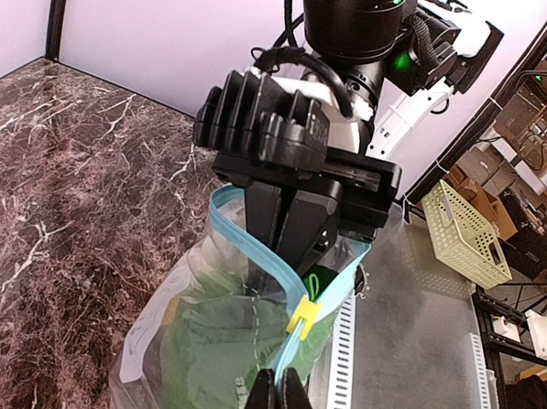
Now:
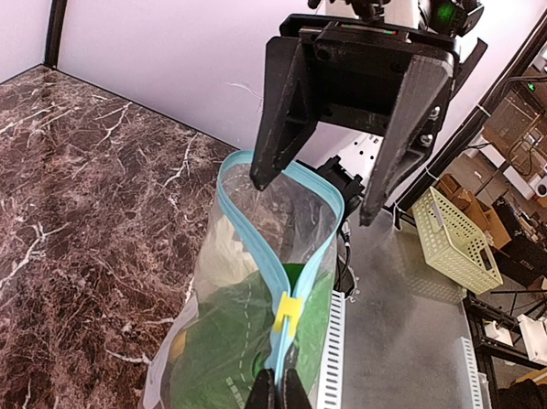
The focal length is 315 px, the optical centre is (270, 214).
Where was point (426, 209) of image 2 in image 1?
[436, 203]
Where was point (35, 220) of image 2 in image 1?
[37, 220]
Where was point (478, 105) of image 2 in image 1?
[490, 98]
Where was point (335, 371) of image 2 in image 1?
[345, 370]
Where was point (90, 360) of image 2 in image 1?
[96, 363]
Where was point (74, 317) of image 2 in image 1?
[80, 319]
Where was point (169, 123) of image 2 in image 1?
[175, 114]
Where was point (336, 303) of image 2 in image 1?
[347, 300]
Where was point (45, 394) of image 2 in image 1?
[51, 400]
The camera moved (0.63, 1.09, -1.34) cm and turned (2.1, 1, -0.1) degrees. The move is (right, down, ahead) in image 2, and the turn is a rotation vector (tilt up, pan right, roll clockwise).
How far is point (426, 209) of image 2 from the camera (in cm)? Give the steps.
Match in image 1: (436, 203)
Lens distortion: too large to triangulate
Depth by eye ~ 71.4 cm
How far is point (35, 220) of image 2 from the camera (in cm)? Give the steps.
Match in image 1: (37, 220)
Lens distortion: too large to triangulate
Depth by eye ~ 34.9 cm
